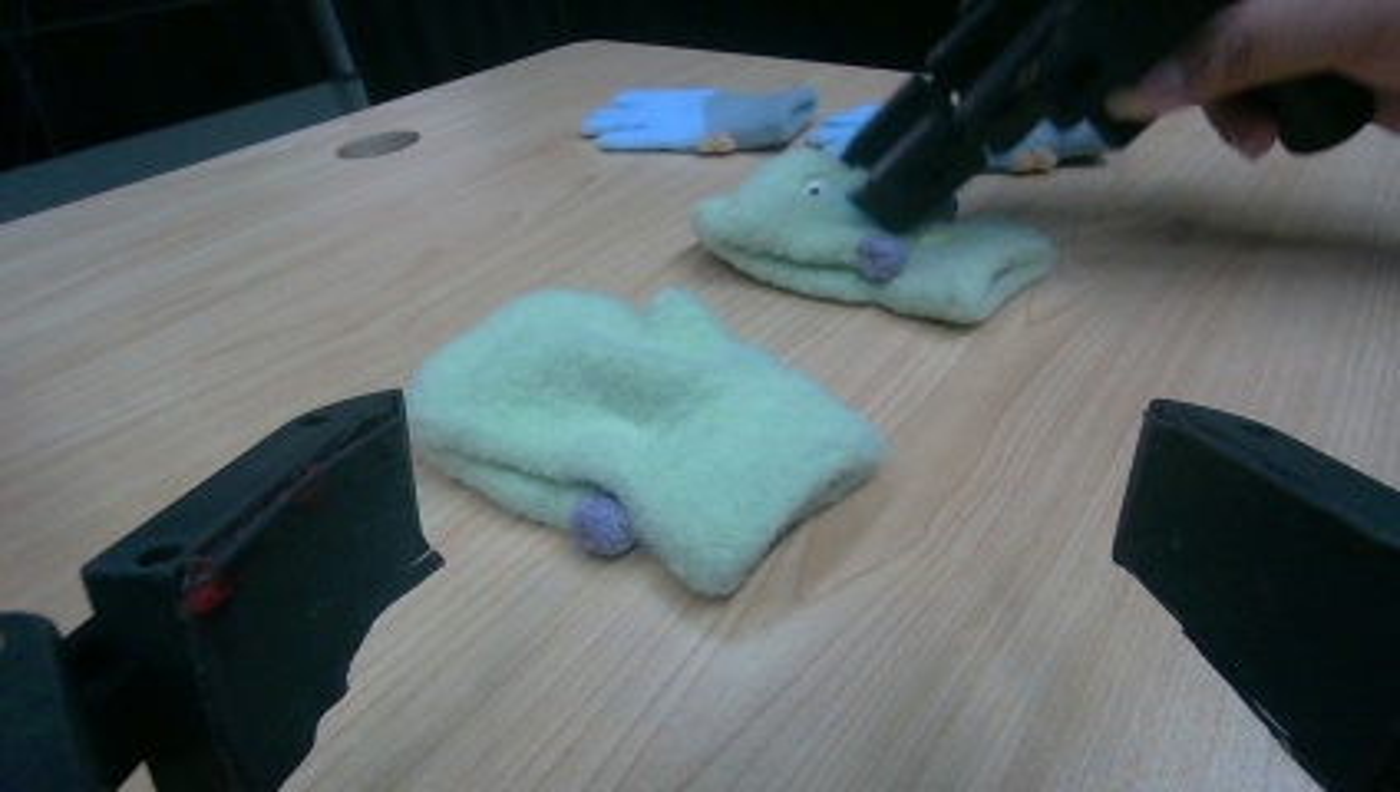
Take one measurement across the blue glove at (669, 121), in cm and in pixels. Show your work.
Physical size ≈ 12.8 cm
Endpoints: (585, 123), (810, 119)
Apparent size = √((810 - 585)² + (123 - 119)²) = 225 px
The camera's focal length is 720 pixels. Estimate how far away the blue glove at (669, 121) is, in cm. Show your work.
Depth = focal length × physical size / apparent size = 720 × 12.8 / 225 = 41.0 cm
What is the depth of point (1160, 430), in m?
0.083
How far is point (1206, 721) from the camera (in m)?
0.126
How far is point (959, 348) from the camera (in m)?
0.219
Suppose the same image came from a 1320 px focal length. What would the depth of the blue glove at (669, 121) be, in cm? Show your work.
Depth = focal length × physical size / apparent size = 1320 × 12.8 / 225 = 75.1 cm
